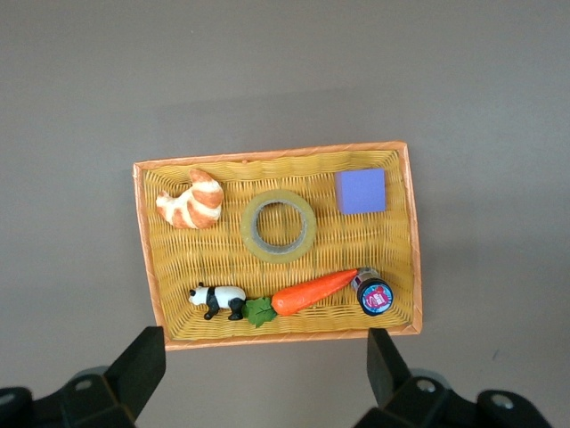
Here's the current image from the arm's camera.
What move, in cm along the camera axes (x forward, y left, z up), would bring the gripper's fingertips exactly to the croissant?
34.5, 12.3, 7.5

Using a camera-centered coordinate system with x forward, y left, z up, where is the tape, in cm?
52.0, 2.6, -5.4

